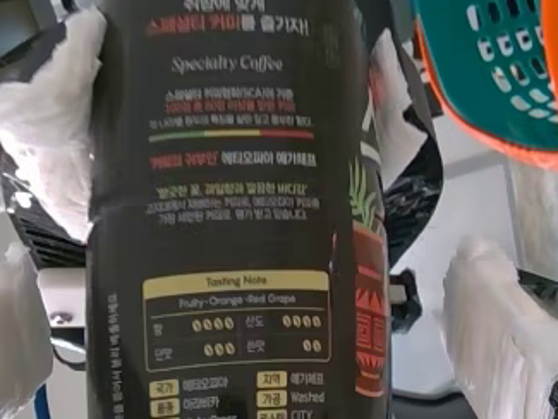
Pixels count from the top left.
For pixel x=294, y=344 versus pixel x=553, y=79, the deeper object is pixel x=553, y=79.
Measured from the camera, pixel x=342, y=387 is 12.4 cm away.
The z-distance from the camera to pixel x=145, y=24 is 14.9 cm.
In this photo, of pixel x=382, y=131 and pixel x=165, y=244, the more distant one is pixel x=382, y=131.
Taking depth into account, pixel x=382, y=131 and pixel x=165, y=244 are 6.4 cm apart.
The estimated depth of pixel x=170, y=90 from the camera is 14.2 cm.
